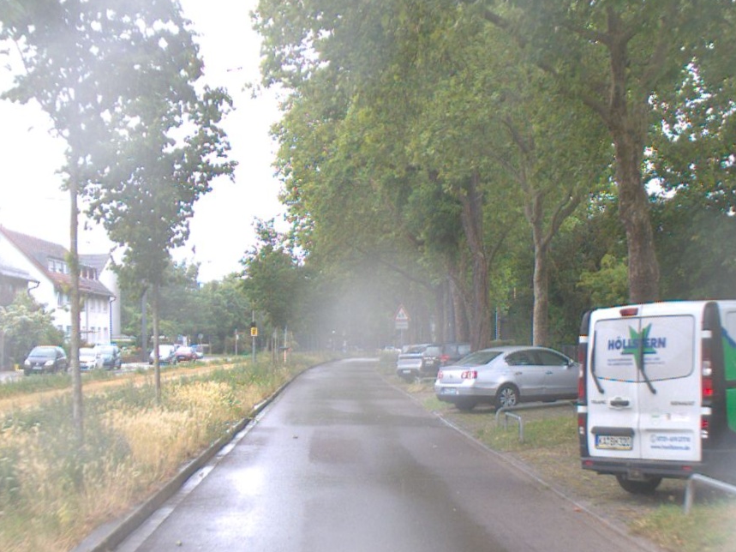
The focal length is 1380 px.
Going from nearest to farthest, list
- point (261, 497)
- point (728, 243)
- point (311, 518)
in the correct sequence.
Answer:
point (311, 518)
point (261, 497)
point (728, 243)

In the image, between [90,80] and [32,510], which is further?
[90,80]

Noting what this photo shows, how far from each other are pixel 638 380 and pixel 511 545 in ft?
11.5

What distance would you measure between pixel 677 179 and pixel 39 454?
82.7 ft

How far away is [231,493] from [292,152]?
48.4 meters

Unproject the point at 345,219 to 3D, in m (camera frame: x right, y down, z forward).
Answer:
(-1.00, -2.37, 61.67)

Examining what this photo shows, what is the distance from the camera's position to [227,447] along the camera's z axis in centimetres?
2064

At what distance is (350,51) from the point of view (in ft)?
77.2

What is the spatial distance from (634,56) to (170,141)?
1018cm

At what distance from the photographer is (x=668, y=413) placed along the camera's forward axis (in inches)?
537

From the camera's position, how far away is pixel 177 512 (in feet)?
41.3

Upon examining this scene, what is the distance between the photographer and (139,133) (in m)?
21.3

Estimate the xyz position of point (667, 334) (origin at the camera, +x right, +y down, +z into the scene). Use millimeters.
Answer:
(2967, 556, 13696)

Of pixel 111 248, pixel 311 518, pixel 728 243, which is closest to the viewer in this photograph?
pixel 311 518

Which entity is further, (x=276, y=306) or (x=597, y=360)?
(x=276, y=306)

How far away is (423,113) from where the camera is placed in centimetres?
2949

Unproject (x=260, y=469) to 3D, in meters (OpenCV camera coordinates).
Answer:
(-1.34, 2.31, 17.18)

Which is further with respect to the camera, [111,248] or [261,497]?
[111,248]

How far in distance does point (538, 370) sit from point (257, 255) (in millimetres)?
33249

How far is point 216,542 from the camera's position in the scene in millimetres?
10930

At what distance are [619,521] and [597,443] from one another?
2.00 m

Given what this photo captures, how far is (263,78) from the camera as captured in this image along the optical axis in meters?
27.8

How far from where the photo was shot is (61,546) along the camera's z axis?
949 centimetres
